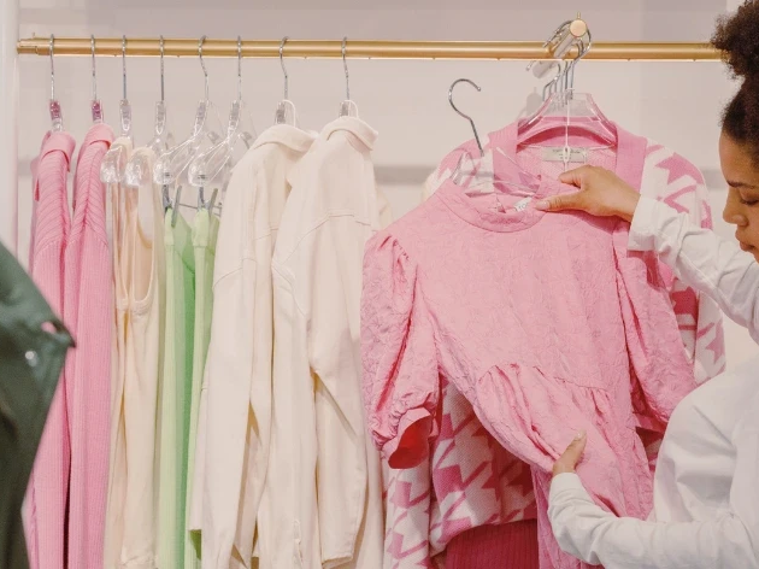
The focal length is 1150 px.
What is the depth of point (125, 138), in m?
1.924
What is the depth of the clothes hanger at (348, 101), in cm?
206.7
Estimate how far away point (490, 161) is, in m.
1.886
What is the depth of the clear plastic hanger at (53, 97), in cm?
205.9
